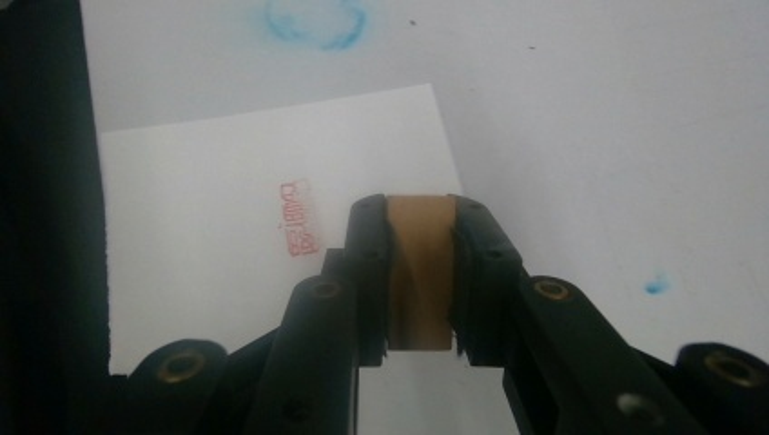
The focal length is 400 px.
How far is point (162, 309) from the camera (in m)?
0.154
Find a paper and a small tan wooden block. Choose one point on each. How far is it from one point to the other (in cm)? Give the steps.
Paper: pixel (233, 189), depth: about 16.9 cm
Small tan wooden block: pixel (419, 214), depth: about 9.6 cm
Difference across the image: about 7.4 cm
Depth difference = 16.9 - 9.6 = 7.3 cm
Total distance = sqrt(difference across the image^2 + depth difference^2) = sqrt(7.4^2 + 7.3^2) = 10.4 cm
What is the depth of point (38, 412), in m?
0.142
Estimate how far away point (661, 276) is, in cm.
18.3
